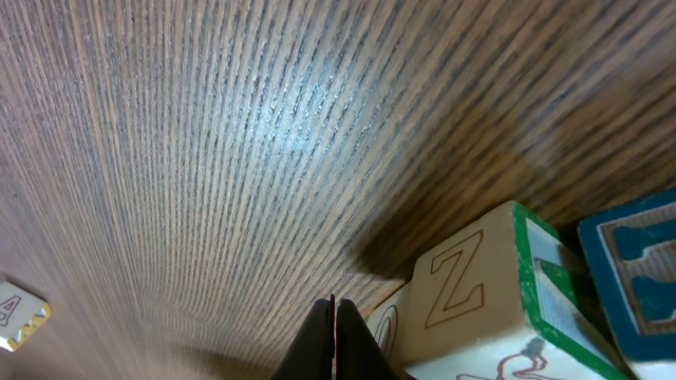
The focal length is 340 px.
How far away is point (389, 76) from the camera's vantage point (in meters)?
0.062

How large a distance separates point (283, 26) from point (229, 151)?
0.036 metres

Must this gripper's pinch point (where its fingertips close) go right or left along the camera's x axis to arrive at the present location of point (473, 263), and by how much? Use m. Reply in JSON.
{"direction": "right", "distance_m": 0.027}

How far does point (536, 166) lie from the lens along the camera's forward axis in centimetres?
6.4

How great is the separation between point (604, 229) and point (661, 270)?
12 millimetres

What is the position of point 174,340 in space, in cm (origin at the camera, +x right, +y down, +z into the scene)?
(-9.5, 9.0, 20.2)

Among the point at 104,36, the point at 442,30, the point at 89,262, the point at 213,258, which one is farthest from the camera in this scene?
the point at 89,262

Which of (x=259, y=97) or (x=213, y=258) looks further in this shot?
(x=213, y=258)

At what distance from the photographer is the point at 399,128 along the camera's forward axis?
0.068 m

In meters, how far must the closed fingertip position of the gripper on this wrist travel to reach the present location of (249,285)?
0.046

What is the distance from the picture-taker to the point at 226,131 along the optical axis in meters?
0.082

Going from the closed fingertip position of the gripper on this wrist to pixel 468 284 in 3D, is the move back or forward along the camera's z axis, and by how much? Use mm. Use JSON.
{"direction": "back", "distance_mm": 30}

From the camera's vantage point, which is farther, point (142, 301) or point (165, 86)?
point (142, 301)

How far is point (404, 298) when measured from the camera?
0.089 metres

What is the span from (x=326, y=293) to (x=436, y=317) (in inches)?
2.12

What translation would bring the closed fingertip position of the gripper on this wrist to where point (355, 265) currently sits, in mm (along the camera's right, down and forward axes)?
(6, -12, 6)

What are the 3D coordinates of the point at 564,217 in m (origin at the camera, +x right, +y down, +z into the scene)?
(0.047, 0.006, 0.069)

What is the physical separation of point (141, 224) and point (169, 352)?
0.140m

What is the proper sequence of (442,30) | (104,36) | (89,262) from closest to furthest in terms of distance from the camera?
1. (442,30)
2. (104,36)
3. (89,262)

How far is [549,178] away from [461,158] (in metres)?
0.017

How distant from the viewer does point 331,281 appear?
0.359 feet

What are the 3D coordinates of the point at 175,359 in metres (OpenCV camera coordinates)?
(-0.107, 0.115, 0.229)

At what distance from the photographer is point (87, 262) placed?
166 mm

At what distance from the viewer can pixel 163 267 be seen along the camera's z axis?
0.466ft

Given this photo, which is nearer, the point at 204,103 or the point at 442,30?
the point at 442,30

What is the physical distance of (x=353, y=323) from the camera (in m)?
0.076

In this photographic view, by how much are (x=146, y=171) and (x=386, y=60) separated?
3.16 inches
